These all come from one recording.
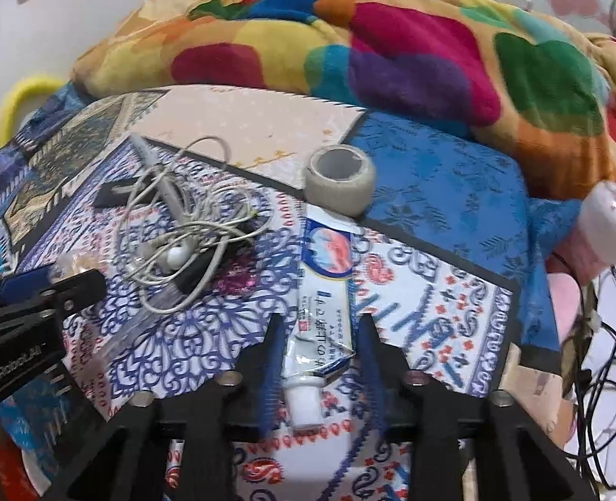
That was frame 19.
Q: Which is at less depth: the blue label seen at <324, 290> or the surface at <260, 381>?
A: the surface at <260, 381>
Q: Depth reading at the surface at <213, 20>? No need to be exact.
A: about 0.31 meters
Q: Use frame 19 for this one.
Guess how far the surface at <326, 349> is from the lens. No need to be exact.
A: about 0.11 meters
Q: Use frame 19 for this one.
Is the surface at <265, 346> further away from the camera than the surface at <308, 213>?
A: no
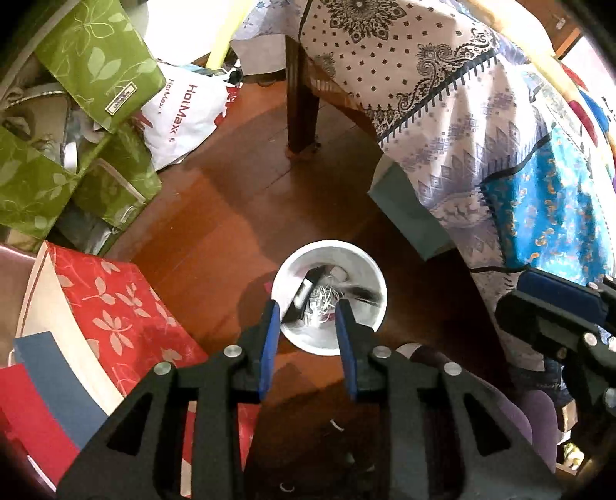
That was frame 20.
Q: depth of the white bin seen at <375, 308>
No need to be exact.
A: about 0.39 meters
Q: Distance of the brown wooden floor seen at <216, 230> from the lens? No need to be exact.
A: about 0.58 meters
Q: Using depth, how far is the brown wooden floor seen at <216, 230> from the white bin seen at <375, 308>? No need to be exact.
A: about 0.43 meters
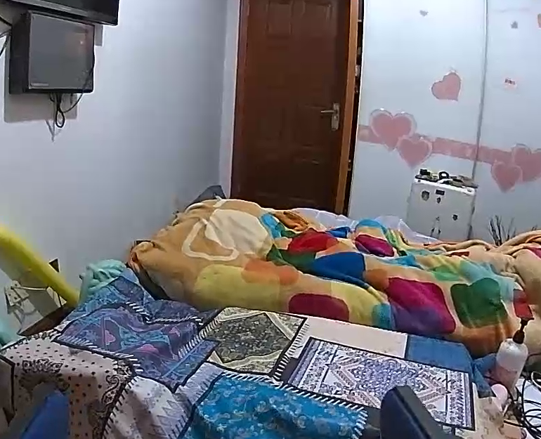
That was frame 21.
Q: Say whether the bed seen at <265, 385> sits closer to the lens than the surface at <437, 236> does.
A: yes
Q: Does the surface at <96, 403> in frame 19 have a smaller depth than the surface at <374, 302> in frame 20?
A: yes
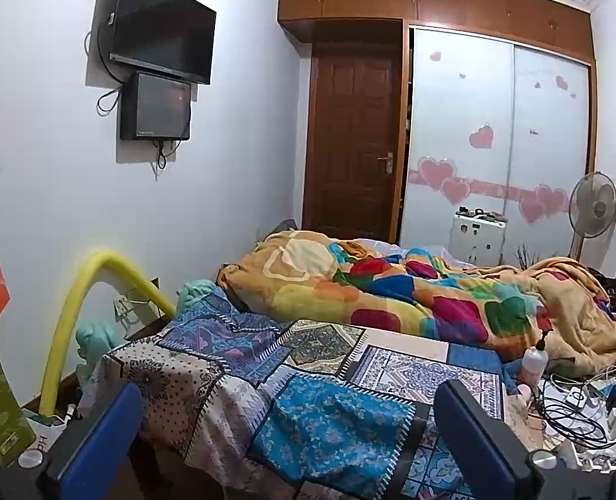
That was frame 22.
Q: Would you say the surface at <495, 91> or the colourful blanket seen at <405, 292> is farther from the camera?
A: the surface at <495, 91>
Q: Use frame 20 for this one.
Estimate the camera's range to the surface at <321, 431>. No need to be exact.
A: about 0.49 meters
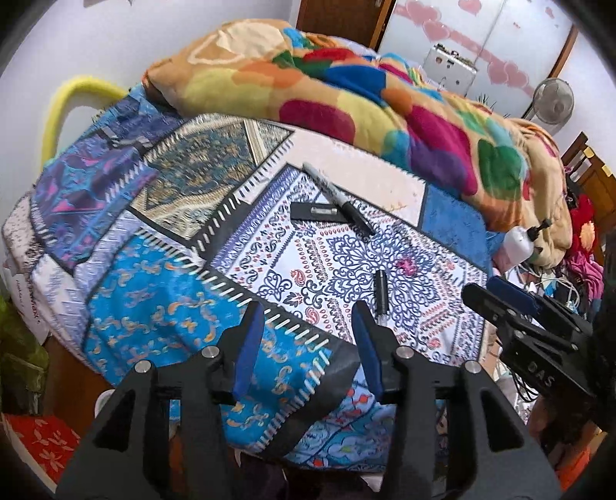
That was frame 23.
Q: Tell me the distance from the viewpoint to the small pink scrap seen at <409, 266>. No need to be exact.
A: about 0.26 meters
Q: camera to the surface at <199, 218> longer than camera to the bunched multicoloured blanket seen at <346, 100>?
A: no
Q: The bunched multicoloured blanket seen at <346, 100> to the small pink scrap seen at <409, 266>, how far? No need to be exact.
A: about 0.31 meters
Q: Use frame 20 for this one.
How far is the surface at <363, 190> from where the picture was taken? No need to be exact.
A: about 0.62 meters
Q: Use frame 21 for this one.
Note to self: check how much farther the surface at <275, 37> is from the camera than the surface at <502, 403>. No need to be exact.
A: about 2.42 meters
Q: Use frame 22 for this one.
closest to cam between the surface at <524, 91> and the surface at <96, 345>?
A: the surface at <96, 345>
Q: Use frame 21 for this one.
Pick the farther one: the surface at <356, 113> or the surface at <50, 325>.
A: the surface at <356, 113>
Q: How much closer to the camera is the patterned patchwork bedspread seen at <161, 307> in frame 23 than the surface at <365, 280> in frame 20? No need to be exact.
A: 0.23 meters
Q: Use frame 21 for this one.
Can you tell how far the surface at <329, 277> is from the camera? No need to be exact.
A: about 1.08 meters
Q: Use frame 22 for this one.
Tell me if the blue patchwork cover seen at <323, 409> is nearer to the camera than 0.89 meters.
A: yes
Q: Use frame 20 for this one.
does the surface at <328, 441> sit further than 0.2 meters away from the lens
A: yes
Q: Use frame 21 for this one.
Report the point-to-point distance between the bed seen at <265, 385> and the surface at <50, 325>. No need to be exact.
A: about 1.25 meters
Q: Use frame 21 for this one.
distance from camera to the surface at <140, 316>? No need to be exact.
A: about 0.85 meters
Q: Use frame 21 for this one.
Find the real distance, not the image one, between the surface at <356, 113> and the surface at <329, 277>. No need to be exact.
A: about 1.76 meters
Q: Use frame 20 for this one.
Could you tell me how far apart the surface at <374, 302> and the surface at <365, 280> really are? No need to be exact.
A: about 0.05 meters
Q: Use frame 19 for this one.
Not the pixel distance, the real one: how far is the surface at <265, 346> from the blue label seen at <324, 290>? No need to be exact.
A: about 0.04 meters
